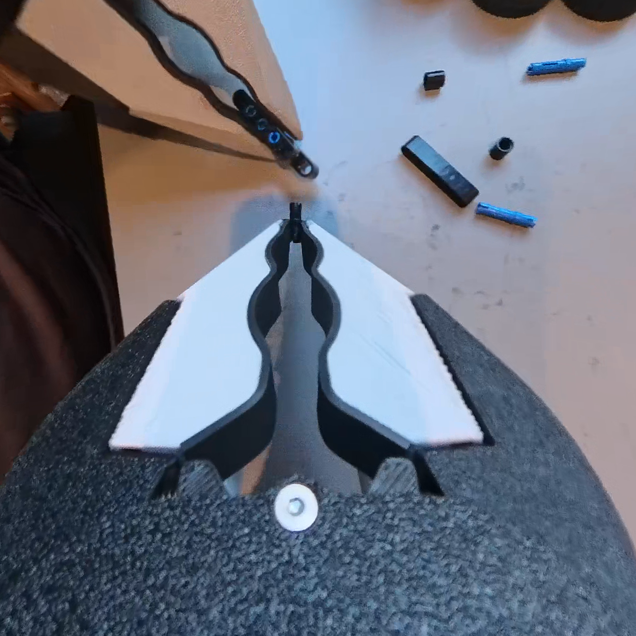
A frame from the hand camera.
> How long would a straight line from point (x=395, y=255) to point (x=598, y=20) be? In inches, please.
6.1 inches.
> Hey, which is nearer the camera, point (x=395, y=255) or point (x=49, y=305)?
Point (x=395, y=255).
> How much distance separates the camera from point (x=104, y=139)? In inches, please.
6.7 inches.
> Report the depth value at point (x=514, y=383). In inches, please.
3.1 inches.
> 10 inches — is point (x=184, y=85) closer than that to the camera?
Yes.
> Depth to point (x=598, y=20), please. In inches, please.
6.8 inches.
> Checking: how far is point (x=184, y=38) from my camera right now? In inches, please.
6.9 inches.
